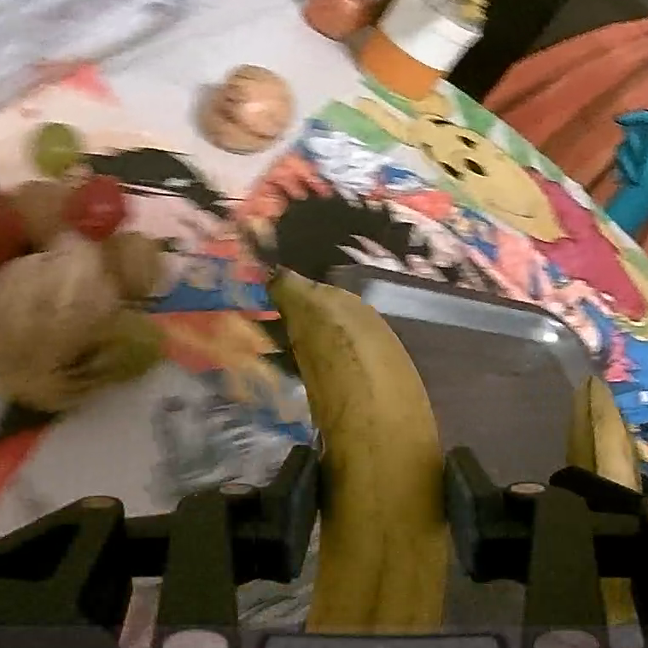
Operator: Direction in the image for moving the yellow banana to the reddish fruit at <337, 4>? Answer up or down.
Robot: up
Operator: Could you check if the yellow banana is to the left or right of the metal tray at <495, 341> in this image?
Robot: left
Operator: Taking the yellow banana as the reference, is the reddish fruit at <337, 4> closer or farther from the camera's point of view?
Robot: farther
Operator: Horizontally in the photo, is the path from the metal tray at <495, 341> to the reddish fruit at <337, 4> to the right or to the left?
Robot: left
Operator: Would the striped round fruit at <243, 111> turn out narrow enough for fingers spreading to 9 centimetres?
Robot: yes
Operator: With the orange-and-white jar as the goal, is the required motion of the striped round fruit at <243, 111> to the left or to the right in the image?
Robot: right
Operator: is the striped round fruit at <243, 111> down or up from the reddish fruit at <337, 4> in the photo? one word answer
Robot: down
